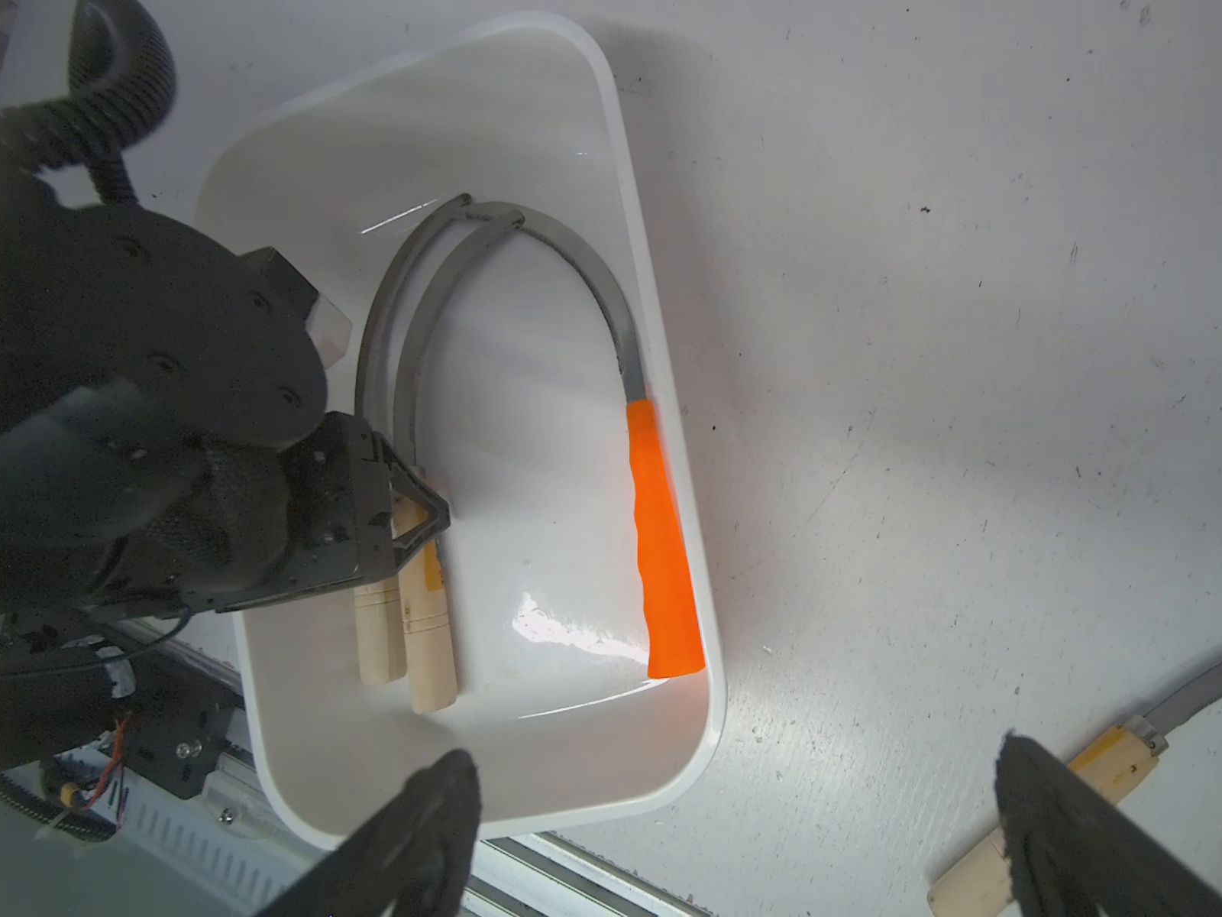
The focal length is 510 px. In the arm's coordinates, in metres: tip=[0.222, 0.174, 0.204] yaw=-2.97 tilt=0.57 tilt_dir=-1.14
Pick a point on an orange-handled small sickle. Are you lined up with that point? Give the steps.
Orange-handled small sickle: at (658, 549)
Spot straight below the gripper: (752, 606)
Error right in the picture ≈ -0.050 m
Error up in the picture ≈ 0.029 m
Picture right, in the arm's axes = (cos(yaw), sin(yaw)) = (cos(-2.97), sin(-2.97)) = (-0.985, -0.171)
Picture up, in the arm's axes = (-sin(yaw), cos(yaw)) = (0.171, -0.985)
Move = error right × picture right + error up × picture up = -0.050 × (-0.985, -0.171) + 0.029 × (0.171, -0.985) = (0.054, -0.020) m
Goal = tip + move = (0.222, 0.174) + (0.054, -0.020) = (0.276, 0.154) m
Distance to move = √(0.054² + (-0.020)²) = 0.058 m
Lined up (within 0.02 m)? 0.058 ≥ 0.02, so no
